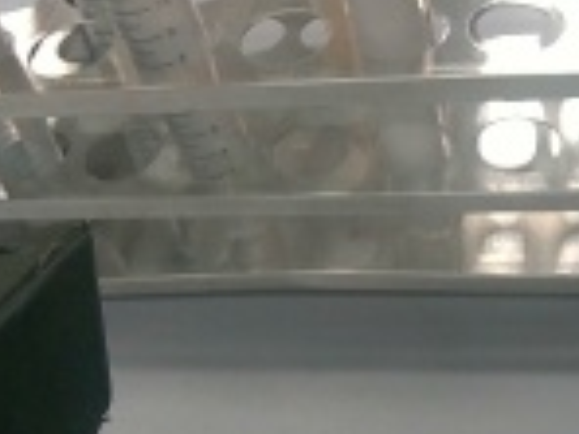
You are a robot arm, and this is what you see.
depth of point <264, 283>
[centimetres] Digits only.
21.7

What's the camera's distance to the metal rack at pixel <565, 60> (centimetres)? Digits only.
15.7

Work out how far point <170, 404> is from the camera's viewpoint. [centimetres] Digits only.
20.9

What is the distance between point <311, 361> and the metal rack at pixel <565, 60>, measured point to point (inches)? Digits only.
3.8

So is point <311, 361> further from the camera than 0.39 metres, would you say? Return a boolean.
false

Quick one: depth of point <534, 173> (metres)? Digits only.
0.179

